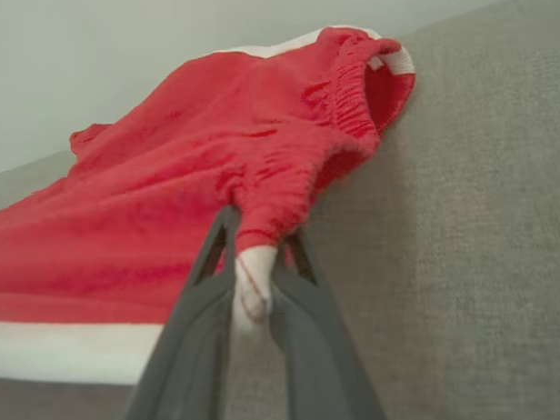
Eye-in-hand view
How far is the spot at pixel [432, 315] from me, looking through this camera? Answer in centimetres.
15.6 centimetres.
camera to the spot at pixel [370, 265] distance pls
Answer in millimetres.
182 millimetres.
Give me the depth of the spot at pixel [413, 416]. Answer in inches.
5.4 inches.
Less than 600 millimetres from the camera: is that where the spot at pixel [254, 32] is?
Yes.
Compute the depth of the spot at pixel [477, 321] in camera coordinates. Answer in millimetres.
147 millimetres.
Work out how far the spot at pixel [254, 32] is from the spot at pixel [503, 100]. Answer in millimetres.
319 millimetres.
